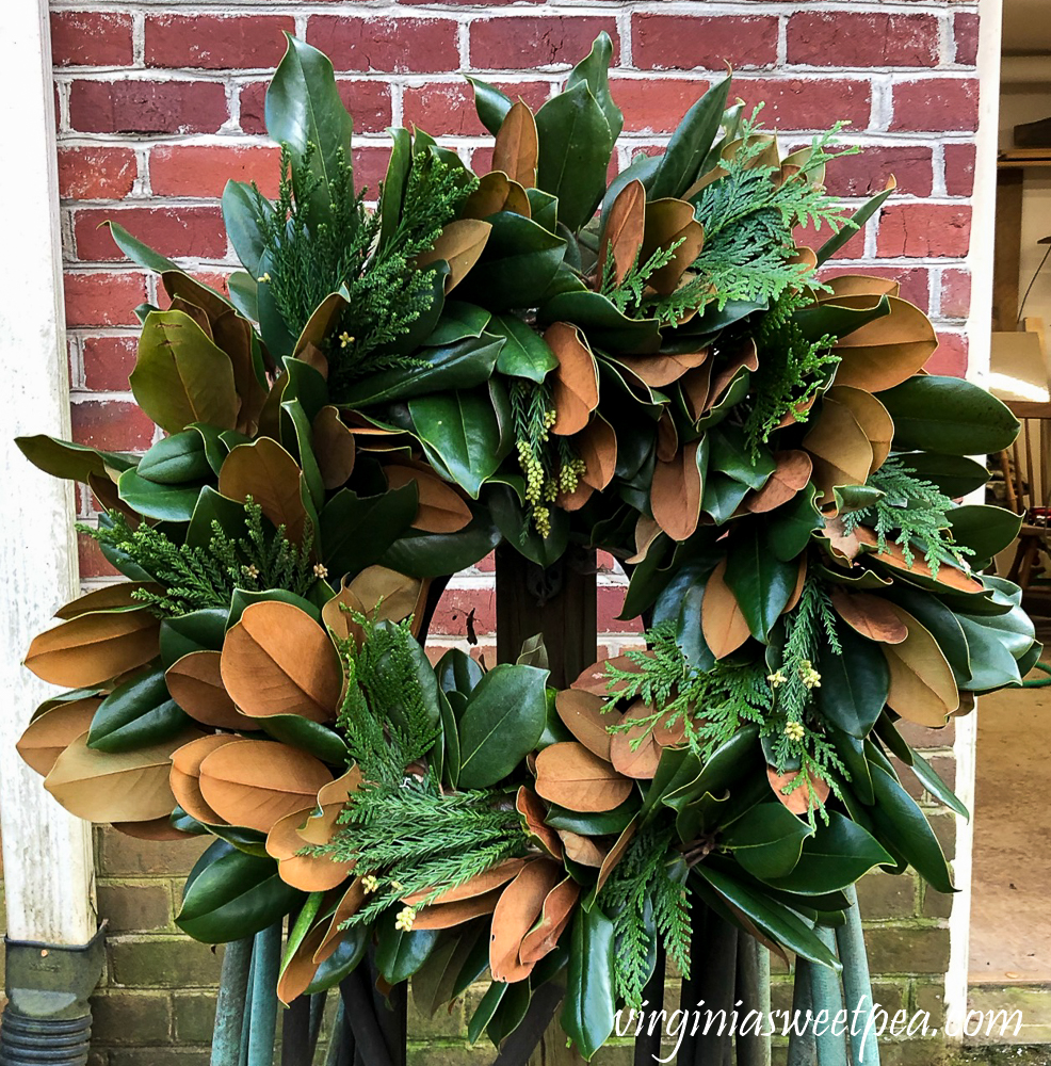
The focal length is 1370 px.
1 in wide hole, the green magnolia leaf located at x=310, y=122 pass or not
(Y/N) N
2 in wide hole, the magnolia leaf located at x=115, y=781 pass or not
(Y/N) N
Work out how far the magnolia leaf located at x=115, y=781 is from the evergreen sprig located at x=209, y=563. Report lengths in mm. approx. 219 mm
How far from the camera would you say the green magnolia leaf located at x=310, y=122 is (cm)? approx. 127.7 cm
